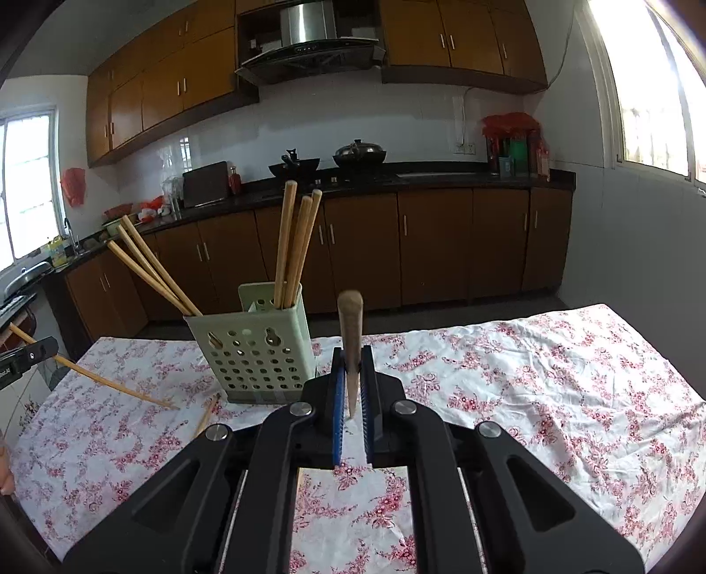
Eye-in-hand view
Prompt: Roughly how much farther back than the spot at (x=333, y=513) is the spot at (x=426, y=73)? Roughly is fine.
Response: 1.1 m

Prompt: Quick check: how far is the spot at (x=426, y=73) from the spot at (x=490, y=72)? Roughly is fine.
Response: 0.4 m

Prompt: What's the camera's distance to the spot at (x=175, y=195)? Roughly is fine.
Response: 1.8 m

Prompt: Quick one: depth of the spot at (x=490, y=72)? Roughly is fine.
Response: 1.1 m

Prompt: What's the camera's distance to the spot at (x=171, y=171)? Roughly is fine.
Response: 1.8 m

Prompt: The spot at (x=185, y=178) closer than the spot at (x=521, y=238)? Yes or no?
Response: no

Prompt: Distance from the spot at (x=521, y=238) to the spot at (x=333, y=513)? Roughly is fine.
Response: 1.6 m

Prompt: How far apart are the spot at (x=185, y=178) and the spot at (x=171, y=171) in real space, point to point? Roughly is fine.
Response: 0.2 m

